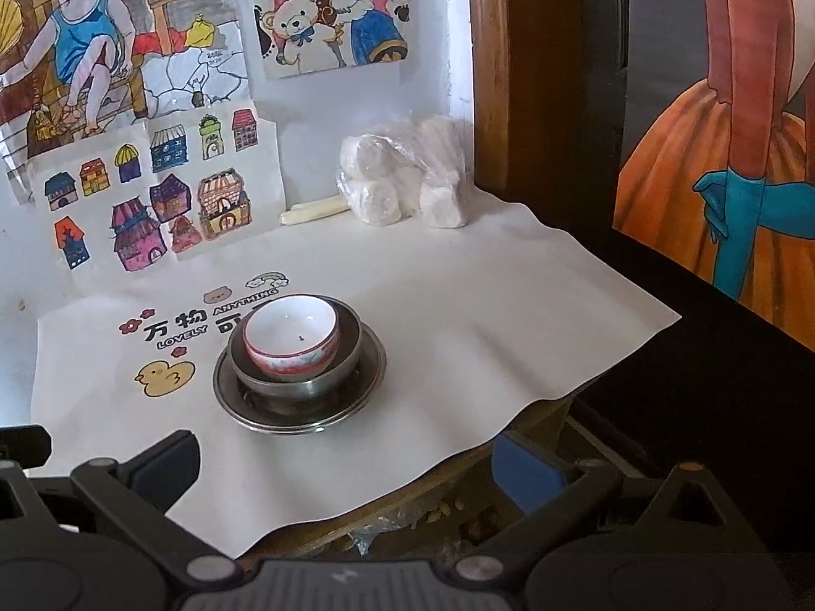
Quick check: width of the white bowl located at column 290, row 337? Measure in mm. 90
How far is the grey bowl located at column 348, row 348 from the white bowl located at column 290, row 337? Measure in mm. 57
What's the z-distance of the white bowl located at column 290, row 337 from the camera? Measure in mm. 429
